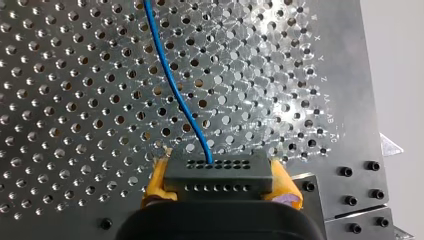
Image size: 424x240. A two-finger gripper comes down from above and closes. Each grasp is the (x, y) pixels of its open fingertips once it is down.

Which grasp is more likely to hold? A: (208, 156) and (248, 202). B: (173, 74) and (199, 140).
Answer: B

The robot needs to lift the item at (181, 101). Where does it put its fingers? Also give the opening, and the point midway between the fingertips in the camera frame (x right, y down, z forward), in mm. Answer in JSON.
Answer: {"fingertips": [[164, 115], [202, 95]], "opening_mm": 25, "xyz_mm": [-18, -14, 182]}

